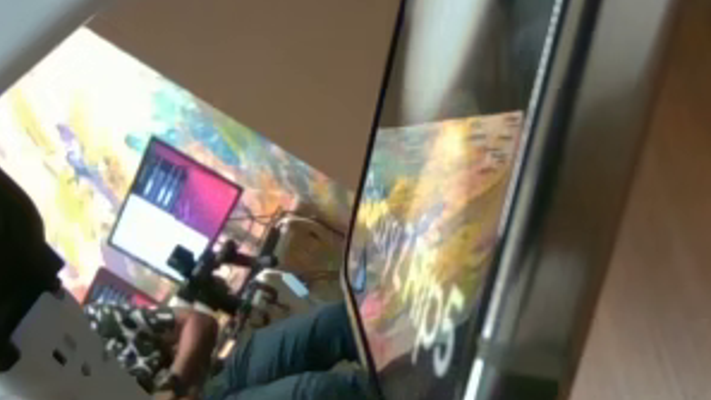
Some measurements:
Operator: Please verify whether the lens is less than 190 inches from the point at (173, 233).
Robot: yes
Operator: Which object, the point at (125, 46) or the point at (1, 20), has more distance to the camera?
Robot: the point at (125, 46)
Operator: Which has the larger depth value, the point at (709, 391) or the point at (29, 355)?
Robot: the point at (709, 391)
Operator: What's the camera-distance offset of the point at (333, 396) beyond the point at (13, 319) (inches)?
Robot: 52.6 inches
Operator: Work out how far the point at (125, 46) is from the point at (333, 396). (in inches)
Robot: 41.7 inches
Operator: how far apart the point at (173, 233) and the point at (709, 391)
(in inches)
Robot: 78.8 inches
